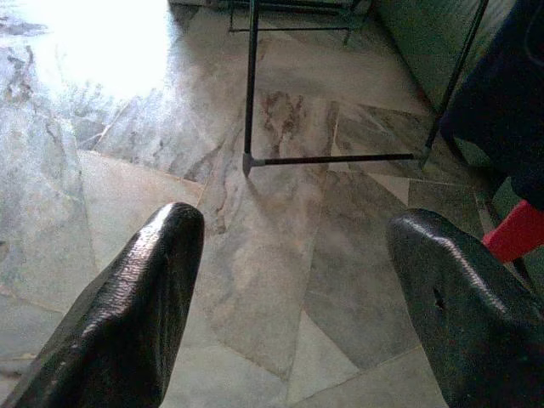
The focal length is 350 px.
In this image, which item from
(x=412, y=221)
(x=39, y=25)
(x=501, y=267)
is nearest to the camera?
(x=501, y=267)

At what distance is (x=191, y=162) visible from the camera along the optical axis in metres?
0.90

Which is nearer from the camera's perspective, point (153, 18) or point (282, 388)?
point (282, 388)

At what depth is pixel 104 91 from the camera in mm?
978

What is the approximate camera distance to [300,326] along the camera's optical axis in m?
0.73

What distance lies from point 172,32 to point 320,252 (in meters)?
0.91

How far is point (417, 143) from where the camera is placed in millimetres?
1120

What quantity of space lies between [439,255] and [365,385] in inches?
28.58

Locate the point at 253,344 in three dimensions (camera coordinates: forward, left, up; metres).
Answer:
(0.691, 0.045, -0.287)

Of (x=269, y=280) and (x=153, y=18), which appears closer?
(x=269, y=280)

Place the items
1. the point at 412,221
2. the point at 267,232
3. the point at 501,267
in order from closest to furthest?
the point at 501,267, the point at 412,221, the point at 267,232

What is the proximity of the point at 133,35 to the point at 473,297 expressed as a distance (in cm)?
131.4

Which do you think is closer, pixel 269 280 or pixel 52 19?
pixel 269 280

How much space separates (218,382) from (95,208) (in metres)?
0.47

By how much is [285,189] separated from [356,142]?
1.020ft

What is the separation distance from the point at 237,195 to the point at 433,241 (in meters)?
0.81

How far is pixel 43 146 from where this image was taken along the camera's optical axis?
84.7 centimetres

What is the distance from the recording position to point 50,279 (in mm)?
684

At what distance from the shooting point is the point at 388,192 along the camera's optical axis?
0.97m

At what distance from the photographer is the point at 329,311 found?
0.76 meters

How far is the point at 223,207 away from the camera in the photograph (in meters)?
0.85

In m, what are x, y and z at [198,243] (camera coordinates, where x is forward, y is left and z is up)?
(0.094, 0.021, -0.011)

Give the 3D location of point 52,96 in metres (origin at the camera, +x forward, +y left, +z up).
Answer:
(0.933, 0.611, 0.289)
